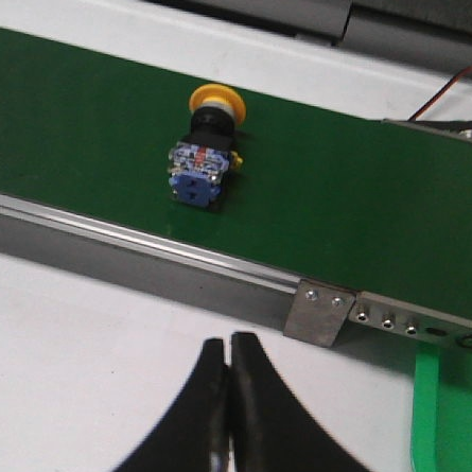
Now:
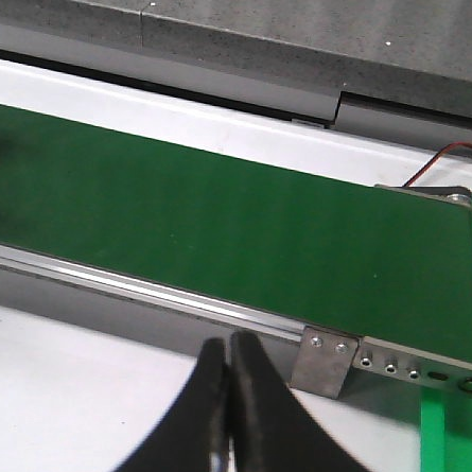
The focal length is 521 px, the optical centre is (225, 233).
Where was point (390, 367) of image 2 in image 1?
[387, 322]
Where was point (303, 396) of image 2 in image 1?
[297, 343]
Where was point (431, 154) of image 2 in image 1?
[446, 78]
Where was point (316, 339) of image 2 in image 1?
[311, 293]
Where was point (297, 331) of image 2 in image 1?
[292, 283]
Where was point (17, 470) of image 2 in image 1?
[6, 419]
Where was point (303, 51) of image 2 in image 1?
out of view
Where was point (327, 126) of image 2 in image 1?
[334, 44]
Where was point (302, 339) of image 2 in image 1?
[297, 292]
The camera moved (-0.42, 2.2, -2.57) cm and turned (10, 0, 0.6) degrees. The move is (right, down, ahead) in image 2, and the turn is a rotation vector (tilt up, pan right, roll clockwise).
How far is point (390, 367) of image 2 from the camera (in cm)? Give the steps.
In image 1: (387, 322)
Lens distortion: small
With the camera's turn undone = (387, 322) rotated by (-10, 0, -0.6) degrees = (396, 418)
Parallax in y = 418 - 367 = 51 px
Pixels from centre = 418 - 233 = 185 px
Depth = (focal length * move down - pixels from centre * move ahead) / parallax = (521 * 2.2 - 185 * (-2.57)) / 51 = (1146.2 - (-475.45)) / 51 = 1621.65 / 51 = 31.8 cm
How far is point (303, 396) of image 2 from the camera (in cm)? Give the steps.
In image 1: (297, 343)
Lens distortion: small
With the camera's turn undone = (297, 343) rotated by (-10, 0, -0.6) degrees = (303, 442)
Parallax in y = 442 - 396 = 46 px
Pixels from centre = 442 - 233 = 209 px
Depth = (focal length * move down - pixels from centre * move ahead) / parallax = (521 * 2.2 - 209 * (-2.57)) / 46 = (1146.2 - (-537.13)) / 46 = 1683.33 / 46 = 36.6 cm
